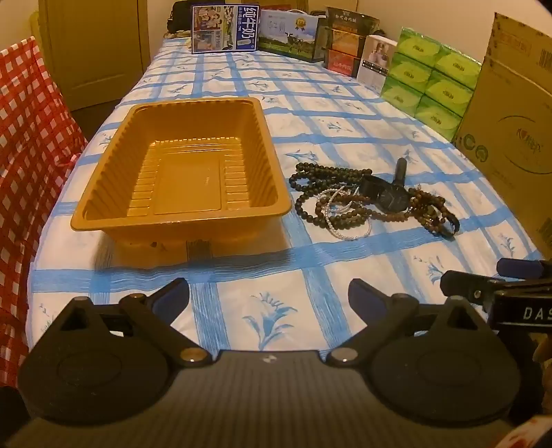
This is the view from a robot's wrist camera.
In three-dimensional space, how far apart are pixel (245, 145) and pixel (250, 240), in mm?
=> about 167 millimetres
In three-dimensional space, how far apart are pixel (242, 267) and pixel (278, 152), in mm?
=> about 216 millimetres
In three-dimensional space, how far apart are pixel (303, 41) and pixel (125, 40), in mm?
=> about 1423 millimetres
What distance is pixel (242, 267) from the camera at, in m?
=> about 0.254 metres
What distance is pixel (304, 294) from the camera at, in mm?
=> about 241 millimetres
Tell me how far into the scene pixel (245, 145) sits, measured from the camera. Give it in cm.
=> about 37.8 centimetres
